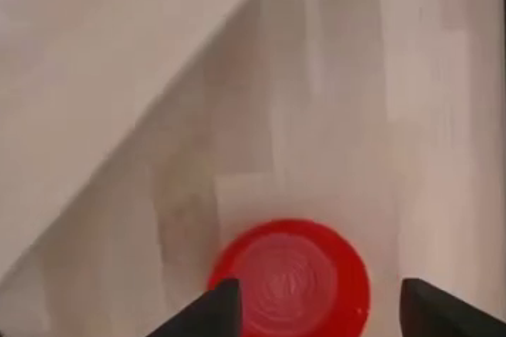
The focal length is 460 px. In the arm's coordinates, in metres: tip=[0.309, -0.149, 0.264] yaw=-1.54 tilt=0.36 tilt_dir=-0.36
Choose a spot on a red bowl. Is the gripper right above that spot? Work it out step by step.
Red bowl: at (297, 269)
Where the gripper would land: (240, 242)
Offset right in the image ≈ 0.046 m
Offset up in the image ≈ -0.022 m
Image right, in the arm's axes = (cos(yaw), sin(yaw)) = (cos(-1.54), sin(-1.54)) = (0.031, -1.000)
Image up, in the arm's axes = (-sin(yaw), cos(yaw)) = (1.000, 0.031)
Move = offset right · image right + offset up · image up = 0.046 · (0.031, -1.000) + (-0.022) · (1.000, 0.031) = (-0.021, -0.047) m
Goal = tip + move = (0.309, -0.149) + (-0.021, -0.047) = (0.288, -0.196) m
Length of the move = √((-0.021)² + (-0.047)²) = 0.051 m
Lined up (within 0.02 m)? 0.051 ≥ 0.02, so no
